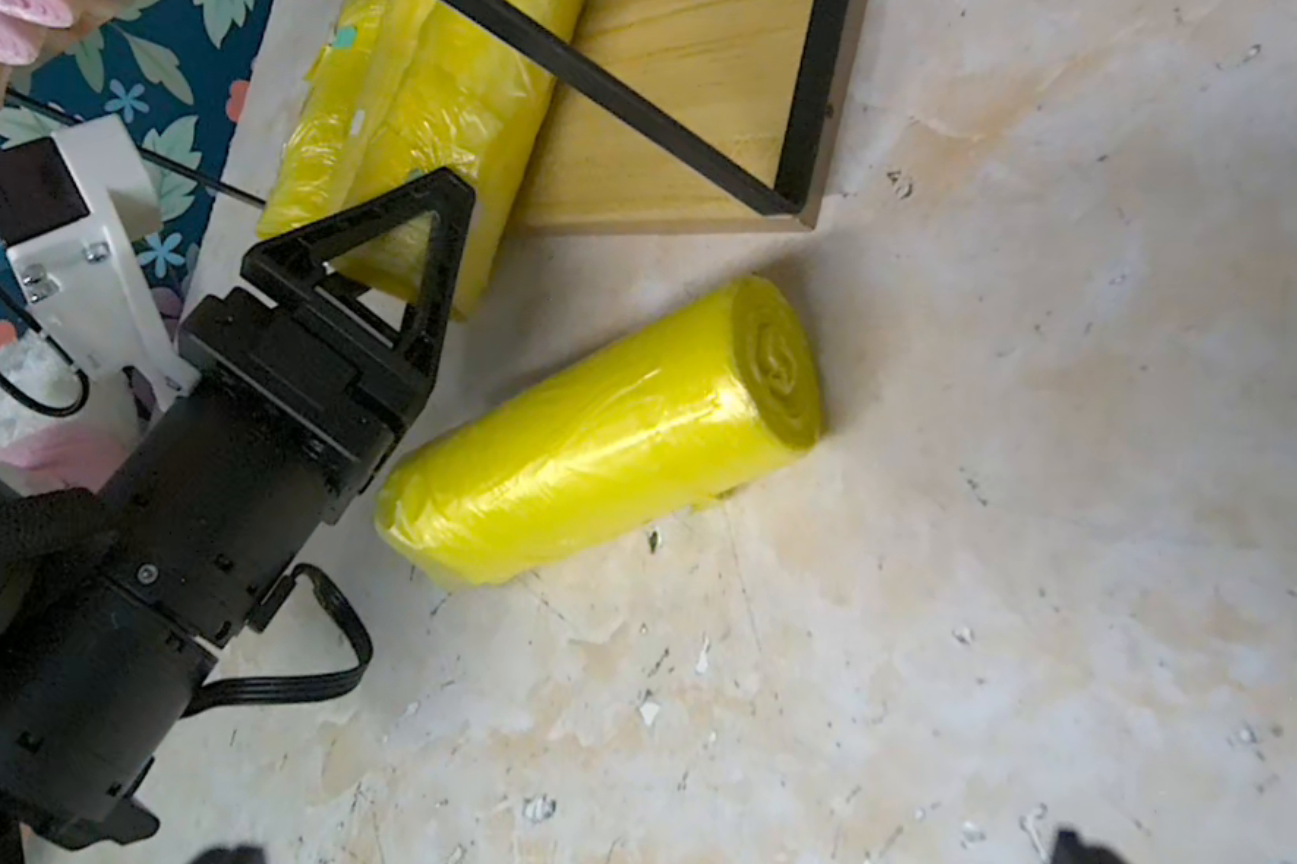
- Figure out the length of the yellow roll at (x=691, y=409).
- around 14.0 cm
